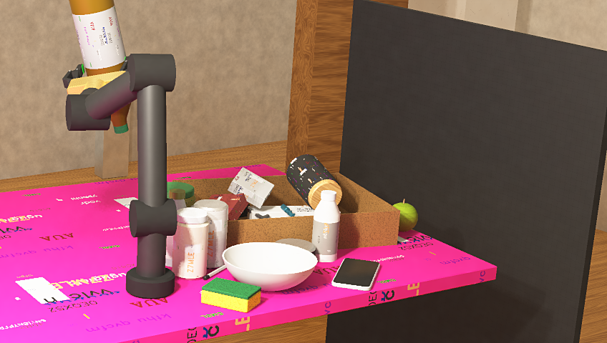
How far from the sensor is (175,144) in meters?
5.872

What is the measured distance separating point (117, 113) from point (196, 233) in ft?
1.439

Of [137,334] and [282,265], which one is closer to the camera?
[137,334]

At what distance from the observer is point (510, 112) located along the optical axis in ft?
8.547

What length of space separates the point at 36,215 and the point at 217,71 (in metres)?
3.577

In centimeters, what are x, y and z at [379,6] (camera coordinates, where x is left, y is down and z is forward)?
(-19.5, -42.4, 294.1)

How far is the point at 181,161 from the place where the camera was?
578.7 centimetres

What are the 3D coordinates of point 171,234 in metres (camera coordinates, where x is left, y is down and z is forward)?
(0.232, 0.111, 2.015)

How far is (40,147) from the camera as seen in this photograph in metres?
5.341

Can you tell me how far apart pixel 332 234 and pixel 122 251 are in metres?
0.412

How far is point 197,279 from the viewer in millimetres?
2121

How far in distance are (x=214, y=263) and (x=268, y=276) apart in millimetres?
176

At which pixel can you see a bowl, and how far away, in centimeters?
[269,263], 218.8 centimeters

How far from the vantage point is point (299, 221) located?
7.534 feet

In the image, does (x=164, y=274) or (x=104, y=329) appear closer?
(x=104, y=329)

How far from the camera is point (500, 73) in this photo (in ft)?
8.586

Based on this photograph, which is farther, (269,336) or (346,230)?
(269,336)

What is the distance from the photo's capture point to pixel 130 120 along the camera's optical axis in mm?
5649
